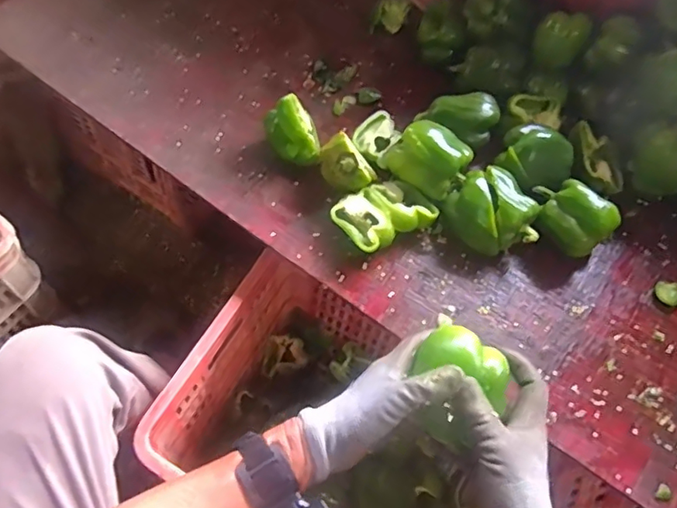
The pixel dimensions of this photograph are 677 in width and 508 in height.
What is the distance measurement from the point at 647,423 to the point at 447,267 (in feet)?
0.86

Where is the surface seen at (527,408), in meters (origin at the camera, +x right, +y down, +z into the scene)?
(0.149, 0.122, 0.432)

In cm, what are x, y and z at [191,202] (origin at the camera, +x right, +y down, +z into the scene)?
(-28.7, -10.1, 103.8)

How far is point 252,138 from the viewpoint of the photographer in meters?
0.72

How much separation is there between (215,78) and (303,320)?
41.6 cm

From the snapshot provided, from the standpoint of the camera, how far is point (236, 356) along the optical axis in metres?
0.75

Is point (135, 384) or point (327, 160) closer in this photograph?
point (135, 384)

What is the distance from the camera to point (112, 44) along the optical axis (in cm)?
80.6

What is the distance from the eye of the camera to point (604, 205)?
2.055 ft

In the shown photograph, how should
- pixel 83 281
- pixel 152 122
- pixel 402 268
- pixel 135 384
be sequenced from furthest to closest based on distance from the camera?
pixel 83 281 → pixel 152 122 → pixel 402 268 → pixel 135 384

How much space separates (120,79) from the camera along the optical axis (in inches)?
29.85

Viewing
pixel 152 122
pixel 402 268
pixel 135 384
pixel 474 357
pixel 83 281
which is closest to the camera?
pixel 474 357

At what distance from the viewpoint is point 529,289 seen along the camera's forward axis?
64.4 cm

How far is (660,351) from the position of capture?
62.5 centimetres

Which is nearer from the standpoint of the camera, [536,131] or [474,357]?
[474,357]

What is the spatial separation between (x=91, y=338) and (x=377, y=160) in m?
0.40

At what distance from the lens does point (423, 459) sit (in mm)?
765

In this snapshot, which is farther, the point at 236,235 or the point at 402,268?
the point at 236,235

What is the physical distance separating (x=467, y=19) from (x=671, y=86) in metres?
0.28

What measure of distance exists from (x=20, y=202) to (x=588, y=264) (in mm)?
1001

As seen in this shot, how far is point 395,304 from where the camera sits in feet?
2.01

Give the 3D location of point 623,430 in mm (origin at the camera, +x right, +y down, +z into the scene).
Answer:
(294, 184, 572)

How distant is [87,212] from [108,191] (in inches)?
2.35
